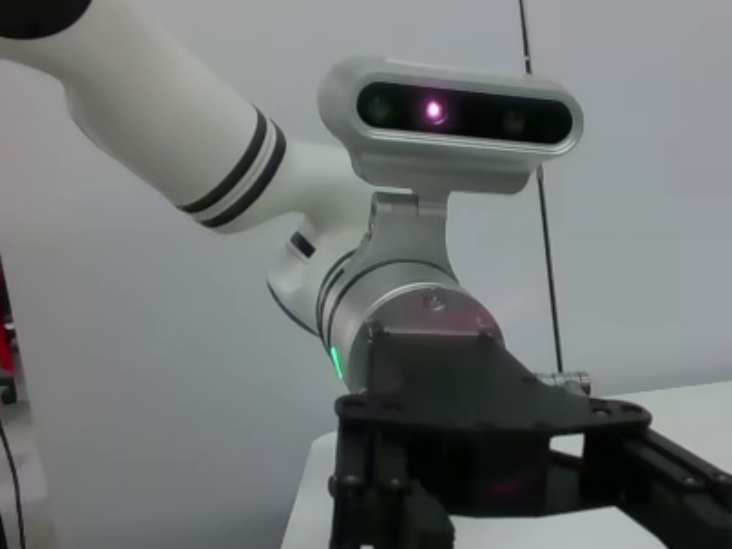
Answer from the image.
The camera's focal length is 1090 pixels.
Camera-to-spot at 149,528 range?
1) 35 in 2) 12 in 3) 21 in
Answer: 1
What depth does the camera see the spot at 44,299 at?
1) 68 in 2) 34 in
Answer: 2
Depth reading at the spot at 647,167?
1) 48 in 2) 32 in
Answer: 2
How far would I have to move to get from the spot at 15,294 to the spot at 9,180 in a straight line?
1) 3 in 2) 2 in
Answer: 1
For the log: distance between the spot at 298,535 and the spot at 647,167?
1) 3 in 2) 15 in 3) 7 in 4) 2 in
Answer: 2
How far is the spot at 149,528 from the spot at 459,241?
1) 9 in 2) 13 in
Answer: 2
